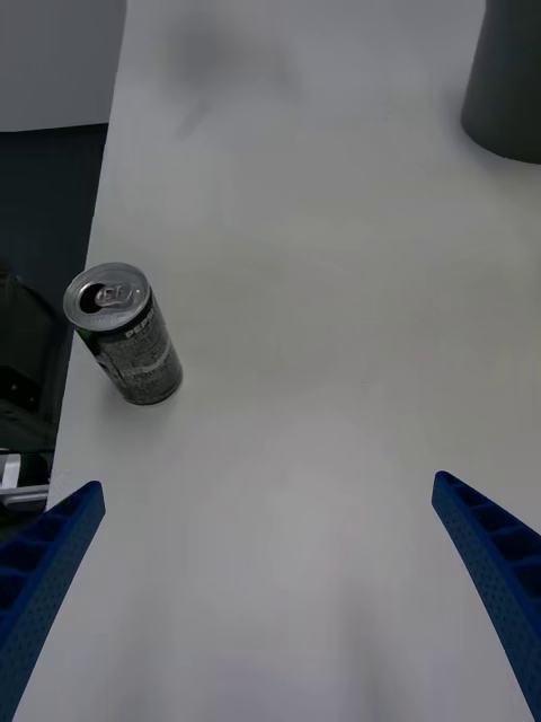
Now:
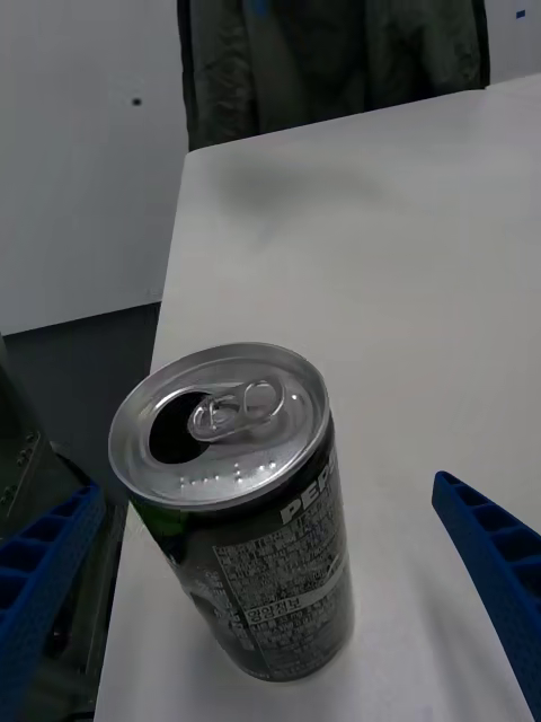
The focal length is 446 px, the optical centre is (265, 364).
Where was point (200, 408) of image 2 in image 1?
[100, 292]
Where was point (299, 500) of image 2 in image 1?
[132, 330]
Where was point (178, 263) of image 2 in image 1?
[114, 143]
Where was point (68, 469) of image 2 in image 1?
[31, 298]
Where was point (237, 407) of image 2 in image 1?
[114, 293]
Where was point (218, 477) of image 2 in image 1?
[103, 319]
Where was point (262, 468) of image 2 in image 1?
[120, 318]
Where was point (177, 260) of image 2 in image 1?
[113, 139]
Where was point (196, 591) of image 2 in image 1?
[100, 362]
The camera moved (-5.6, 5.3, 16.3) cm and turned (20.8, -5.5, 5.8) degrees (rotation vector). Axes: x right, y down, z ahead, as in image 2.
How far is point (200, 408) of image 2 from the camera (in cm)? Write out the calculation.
Match in image 1: (100, 292)
Lens distortion: small
Corrected for the turn = (100, 292) rotated by (-20.8, 5.5, -5.8) degrees = (147, 470)
Parallax in y = 470 − 408 = 62 px
Pixels from centre = 470 − 364 = 106 px
Depth = (focal length × move down − pixels from centre × move ahead) / parallax = (446 × 5.3 − 106 × 16.3) / 62 = (2363.8 − 1727.8) / 62 = 636 / 62 = 10.3 cm
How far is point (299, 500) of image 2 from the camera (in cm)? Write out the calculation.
Match in image 1: (132, 330)
Lens distortion: small
Corrected for the turn = (132, 330) rotated by (-20.8, 5.5, -5.8) degrees = (179, 506)
Parallax in x = 179 − 299 = -120 px
Pixels from centre = 179 − 265 = -86 px
Depth = (focal length × move right − pixels from centre × move ahead) / parallax = (446 × (-5.6) − (-86) × 16.3) / (-120) = (-2497.6 − (-1401.8)) / (-120) = -1095.8 / (-120) = 9.1 cm
